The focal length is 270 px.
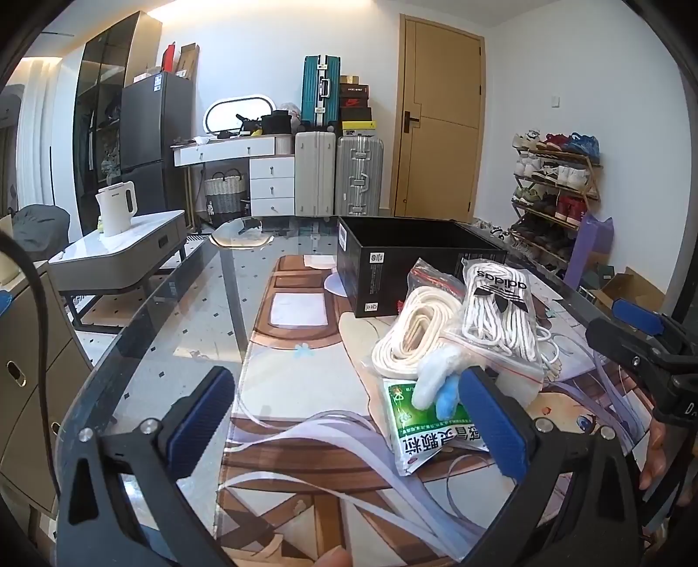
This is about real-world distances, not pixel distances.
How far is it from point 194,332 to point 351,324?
6.26 inches

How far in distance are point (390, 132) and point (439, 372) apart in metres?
2.506

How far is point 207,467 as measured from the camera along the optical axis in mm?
117

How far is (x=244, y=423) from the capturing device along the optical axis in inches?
5.93

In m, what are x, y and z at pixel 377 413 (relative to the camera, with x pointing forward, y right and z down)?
(0.167, 0.020, 0.083)

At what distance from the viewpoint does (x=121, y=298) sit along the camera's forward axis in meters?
1.045

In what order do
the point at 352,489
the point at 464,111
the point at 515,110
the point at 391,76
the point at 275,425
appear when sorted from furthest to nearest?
the point at 464,111 → the point at 391,76 → the point at 515,110 → the point at 275,425 → the point at 352,489

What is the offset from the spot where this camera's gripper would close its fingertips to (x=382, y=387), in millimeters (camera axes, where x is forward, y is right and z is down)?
(43, 24, 31)

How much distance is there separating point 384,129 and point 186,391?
2518 mm

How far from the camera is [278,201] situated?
6.325 feet

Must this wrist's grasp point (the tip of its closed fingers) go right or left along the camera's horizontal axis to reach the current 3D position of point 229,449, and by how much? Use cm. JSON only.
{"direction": "left", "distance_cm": 7.2}

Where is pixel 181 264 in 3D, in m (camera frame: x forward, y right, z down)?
(0.376, -0.272, -0.043)

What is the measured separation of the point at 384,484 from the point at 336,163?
2.001 meters

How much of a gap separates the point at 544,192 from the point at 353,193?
1.430 m

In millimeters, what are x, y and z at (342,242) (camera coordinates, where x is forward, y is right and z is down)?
(310, -6, -56)

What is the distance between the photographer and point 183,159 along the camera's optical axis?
162.6cm

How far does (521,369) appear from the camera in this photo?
14.3cm

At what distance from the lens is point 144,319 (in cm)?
24.2

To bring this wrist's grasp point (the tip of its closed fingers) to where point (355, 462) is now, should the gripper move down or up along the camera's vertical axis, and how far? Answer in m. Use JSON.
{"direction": "down", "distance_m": 0.066}

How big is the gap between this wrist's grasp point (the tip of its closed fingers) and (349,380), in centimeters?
7.2

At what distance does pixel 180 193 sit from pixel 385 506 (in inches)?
97.95

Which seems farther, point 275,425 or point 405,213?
point 405,213

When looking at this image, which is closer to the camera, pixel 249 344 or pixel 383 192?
pixel 249 344

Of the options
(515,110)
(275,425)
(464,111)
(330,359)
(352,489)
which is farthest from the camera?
(464,111)

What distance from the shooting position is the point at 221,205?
1929 millimetres

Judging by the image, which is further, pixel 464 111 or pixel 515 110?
pixel 464 111

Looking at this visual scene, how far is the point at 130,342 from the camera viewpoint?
0.206 m
